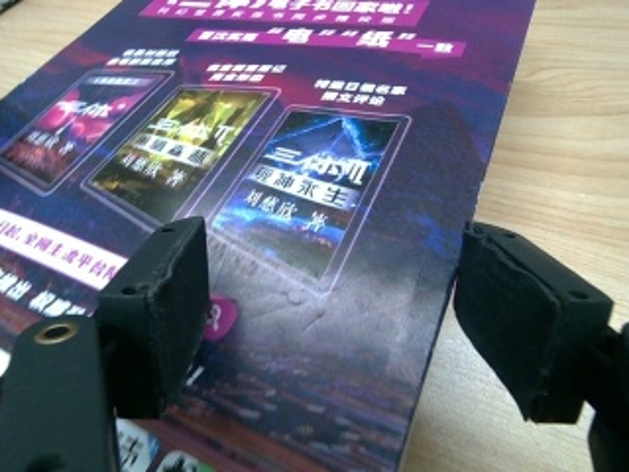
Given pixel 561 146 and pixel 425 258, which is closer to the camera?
pixel 425 258

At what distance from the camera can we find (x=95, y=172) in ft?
0.445

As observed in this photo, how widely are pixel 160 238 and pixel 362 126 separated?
81mm

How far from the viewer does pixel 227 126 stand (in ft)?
0.477

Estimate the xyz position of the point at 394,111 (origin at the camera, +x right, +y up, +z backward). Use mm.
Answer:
(26, 41, -143)

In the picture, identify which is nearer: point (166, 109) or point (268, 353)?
point (268, 353)

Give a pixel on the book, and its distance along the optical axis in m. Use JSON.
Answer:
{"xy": [295, 185], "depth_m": 0.127}

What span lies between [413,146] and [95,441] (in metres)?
0.114

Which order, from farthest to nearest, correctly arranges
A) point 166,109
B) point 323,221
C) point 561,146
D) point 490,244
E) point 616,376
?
point 561,146 > point 166,109 > point 323,221 > point 490,244 > point 616,376

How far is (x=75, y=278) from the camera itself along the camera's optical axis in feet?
0.325

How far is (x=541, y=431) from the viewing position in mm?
125

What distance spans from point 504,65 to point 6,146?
7.06 inches

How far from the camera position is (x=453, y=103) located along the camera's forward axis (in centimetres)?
14.2

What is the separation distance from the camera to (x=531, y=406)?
0.243ft

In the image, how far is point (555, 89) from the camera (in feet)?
0.712

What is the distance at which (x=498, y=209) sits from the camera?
6.89 inches

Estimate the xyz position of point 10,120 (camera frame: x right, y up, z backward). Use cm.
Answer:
(-11.9, 4.5, -16.1)

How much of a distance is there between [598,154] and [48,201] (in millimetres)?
214
